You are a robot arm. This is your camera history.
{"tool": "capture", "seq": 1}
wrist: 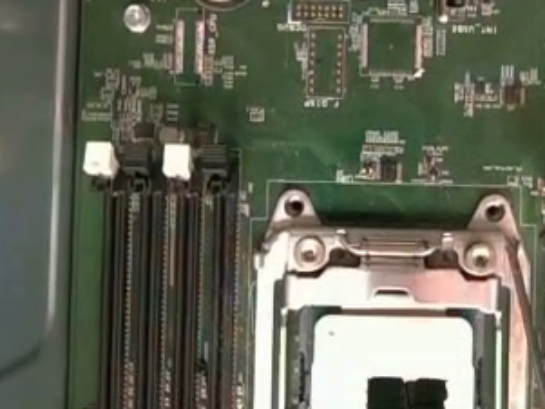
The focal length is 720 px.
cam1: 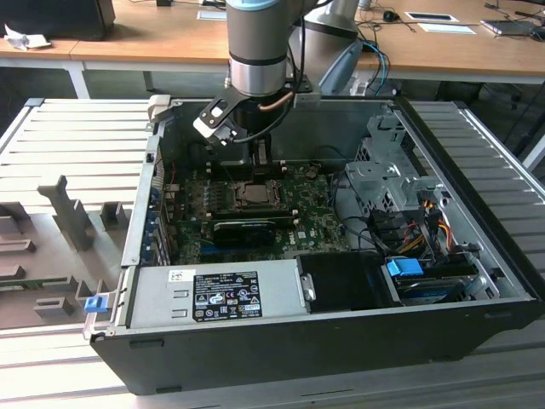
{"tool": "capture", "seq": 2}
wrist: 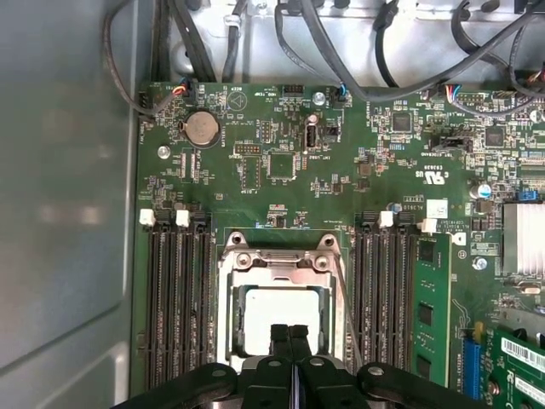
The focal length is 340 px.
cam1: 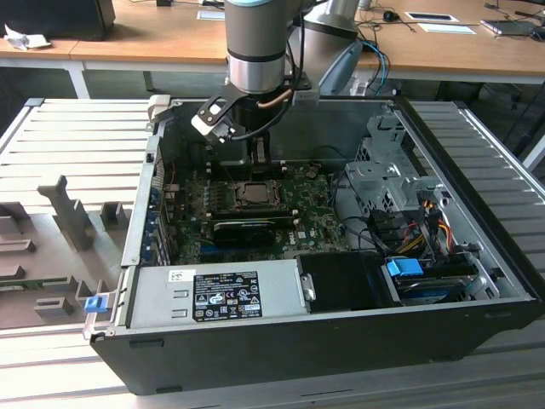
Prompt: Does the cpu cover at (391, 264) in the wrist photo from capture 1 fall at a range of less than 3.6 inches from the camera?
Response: No.

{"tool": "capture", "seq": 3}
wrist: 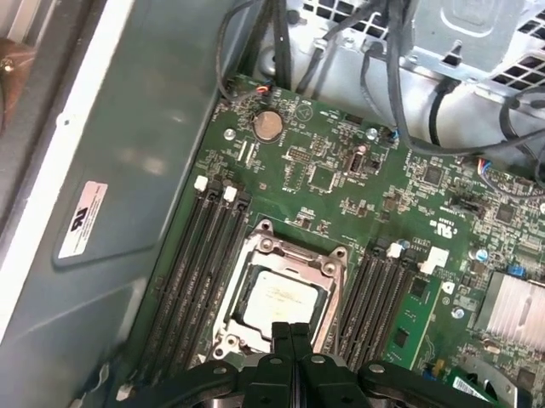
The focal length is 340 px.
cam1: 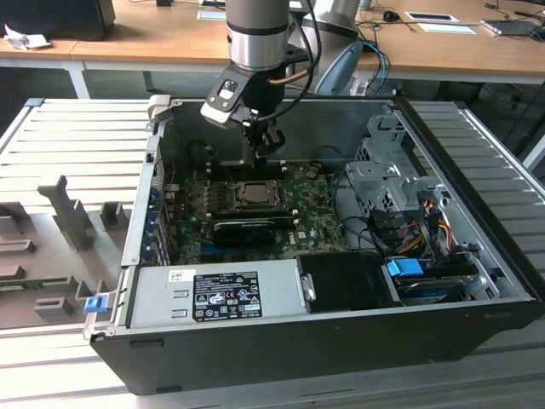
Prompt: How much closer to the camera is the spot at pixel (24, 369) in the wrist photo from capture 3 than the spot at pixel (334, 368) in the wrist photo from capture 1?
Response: 2.5 inches.

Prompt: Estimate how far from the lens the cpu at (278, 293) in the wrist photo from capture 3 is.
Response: 9.0 inches.

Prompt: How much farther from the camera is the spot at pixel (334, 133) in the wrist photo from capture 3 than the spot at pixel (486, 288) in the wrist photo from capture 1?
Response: 2.0 inches.

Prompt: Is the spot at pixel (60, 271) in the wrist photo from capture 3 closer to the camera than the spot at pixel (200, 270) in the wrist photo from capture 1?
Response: Yes.

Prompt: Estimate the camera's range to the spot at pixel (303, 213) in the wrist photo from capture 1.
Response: 8.0 inches.

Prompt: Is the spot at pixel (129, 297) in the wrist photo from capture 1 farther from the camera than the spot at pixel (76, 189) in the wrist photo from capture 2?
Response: Yes.

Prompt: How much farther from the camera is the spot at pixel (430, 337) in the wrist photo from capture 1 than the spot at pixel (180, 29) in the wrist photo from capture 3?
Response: 1.7 inches.

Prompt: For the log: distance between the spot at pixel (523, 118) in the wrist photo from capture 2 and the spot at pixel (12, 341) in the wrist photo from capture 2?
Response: 11.1 inches.

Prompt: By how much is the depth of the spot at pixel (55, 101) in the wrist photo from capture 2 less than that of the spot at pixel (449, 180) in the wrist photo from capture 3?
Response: 4.2 inches.

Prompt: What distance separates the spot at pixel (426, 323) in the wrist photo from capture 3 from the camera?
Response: 8.0 inches.

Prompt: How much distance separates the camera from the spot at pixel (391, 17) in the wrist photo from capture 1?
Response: 7.7 inches.

